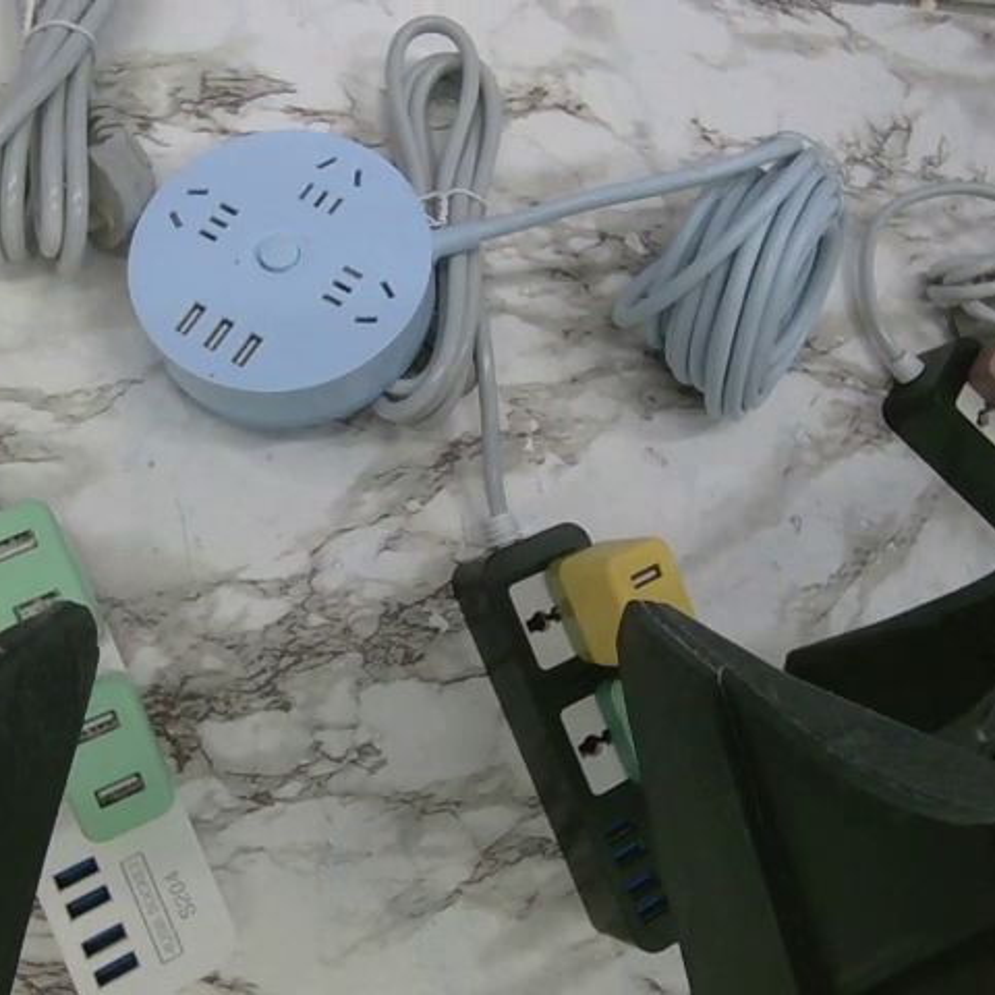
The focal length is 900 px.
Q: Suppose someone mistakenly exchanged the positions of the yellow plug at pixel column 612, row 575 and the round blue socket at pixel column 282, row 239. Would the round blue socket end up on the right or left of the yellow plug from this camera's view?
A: right
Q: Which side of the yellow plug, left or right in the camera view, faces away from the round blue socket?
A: right
